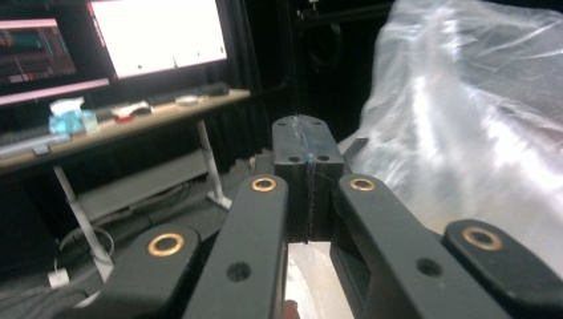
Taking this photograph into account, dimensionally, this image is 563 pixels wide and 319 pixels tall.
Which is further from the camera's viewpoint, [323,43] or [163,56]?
[163,56]

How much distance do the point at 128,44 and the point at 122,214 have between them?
1068 mm

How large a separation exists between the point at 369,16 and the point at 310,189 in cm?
115.8

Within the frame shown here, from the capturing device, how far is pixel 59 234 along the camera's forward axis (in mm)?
1414

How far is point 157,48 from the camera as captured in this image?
4.805 feet

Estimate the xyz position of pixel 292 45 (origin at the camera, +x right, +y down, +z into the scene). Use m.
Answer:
(0.050, -0.527, 1.331)

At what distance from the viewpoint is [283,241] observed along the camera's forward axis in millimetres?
60

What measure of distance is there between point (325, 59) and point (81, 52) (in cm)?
111.2

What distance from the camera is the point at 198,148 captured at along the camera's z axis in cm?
181.6

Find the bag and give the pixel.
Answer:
(478,120)

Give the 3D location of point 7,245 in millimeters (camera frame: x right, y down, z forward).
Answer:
(-1270, 394, 1327)

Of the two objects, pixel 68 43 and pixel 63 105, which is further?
pixel 68 43

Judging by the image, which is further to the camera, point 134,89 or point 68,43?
point 134,89

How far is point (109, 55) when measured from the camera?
1.346 metres

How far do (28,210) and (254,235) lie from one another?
173.7cm

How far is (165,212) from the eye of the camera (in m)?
1.840

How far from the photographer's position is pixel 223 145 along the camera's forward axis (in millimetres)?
2076

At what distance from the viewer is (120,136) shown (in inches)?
38.71
